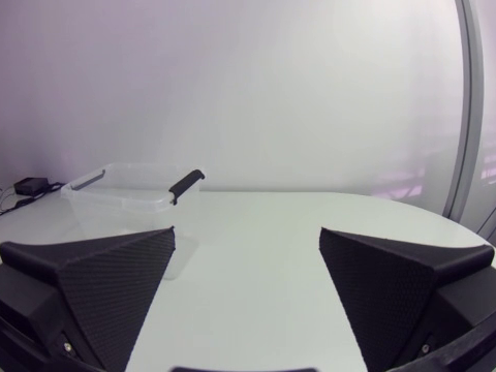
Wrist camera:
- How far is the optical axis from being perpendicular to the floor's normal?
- 22°
